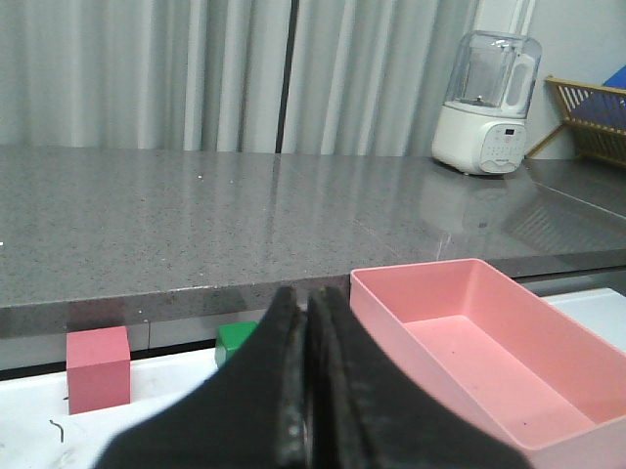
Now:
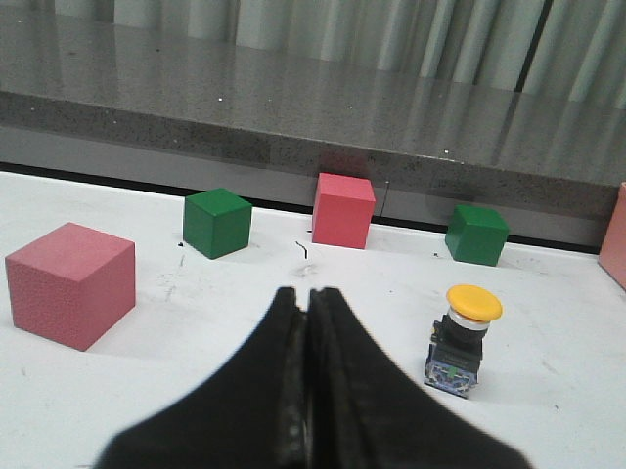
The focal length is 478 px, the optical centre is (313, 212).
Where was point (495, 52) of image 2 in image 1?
[251, 120]
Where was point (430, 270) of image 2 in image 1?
hidden
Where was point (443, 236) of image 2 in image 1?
[213, 355]
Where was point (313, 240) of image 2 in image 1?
[70, 411]
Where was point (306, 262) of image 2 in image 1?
[63, 448]
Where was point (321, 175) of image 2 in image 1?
[68, 336]
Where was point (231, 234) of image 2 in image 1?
out of view
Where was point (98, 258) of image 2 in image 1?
out of view
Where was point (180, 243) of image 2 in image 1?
out of view
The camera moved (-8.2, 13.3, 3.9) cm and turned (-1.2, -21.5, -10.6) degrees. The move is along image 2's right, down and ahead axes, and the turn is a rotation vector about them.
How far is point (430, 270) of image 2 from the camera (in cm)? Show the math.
Same point in image 1: hidden, so can't triangulate
Depth by eye ~ 51.4 cm
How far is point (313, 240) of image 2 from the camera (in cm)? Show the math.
Same point in image 1: (70, 411)
Lens distortion: small
Without the rotation = (70, 411) rotated by (1.2, 21.5, 10.6) degrees = (241, 351)
Disparity in y = 351 - 240 = 111 px
Pixels from centre = 351 - 212 = 139 px
Depth = (focal length * move down - pixels from centre * move ahead) / disparity = (478 * 13.3 - 139 * 3.9) / 111 = (6357.4 - 542.1) / 111 = 5815.3 / 111 = 52.4 cm
